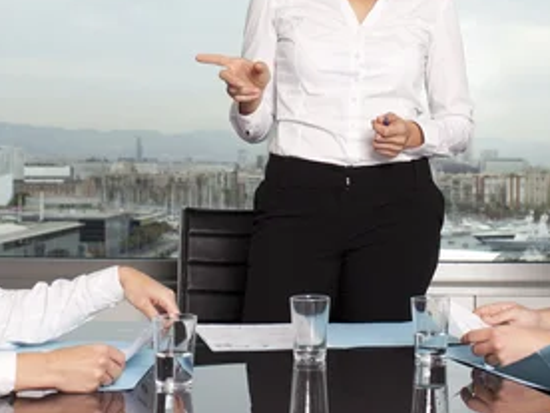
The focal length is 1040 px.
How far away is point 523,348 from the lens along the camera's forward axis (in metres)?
1.38

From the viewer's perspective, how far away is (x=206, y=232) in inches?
112

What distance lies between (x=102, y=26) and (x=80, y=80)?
0.65ft

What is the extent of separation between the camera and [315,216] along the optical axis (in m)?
2.17

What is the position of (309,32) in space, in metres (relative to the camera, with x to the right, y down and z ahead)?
(0.08, -0.39, 2.32)

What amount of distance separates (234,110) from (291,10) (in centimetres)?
27

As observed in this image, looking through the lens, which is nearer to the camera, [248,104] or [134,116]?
[248,104]

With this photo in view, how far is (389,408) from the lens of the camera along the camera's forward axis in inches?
45.3

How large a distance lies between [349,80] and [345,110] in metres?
0.07

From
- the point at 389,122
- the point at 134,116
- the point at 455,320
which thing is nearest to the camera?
the point at 455,320

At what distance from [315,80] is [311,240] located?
37 centimetres

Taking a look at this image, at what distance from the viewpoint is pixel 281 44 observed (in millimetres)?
2351

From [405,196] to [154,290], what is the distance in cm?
71

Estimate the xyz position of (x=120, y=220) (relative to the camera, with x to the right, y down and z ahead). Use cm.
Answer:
(-51, 4, 357)

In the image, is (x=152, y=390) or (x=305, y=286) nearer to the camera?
(x=152, y=390)

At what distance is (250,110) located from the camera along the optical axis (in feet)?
7.31

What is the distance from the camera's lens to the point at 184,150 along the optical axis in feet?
11.6

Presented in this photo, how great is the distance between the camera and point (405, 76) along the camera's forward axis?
230cm

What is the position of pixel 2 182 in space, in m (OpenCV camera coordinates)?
(-0.91, -0.08, 3.61)

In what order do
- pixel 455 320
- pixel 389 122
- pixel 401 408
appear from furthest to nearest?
pixel 389 122
pixel 455 320
pixel 401 408

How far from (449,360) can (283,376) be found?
284mm

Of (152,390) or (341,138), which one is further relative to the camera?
(341,138)

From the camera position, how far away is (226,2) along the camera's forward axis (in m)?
3.51
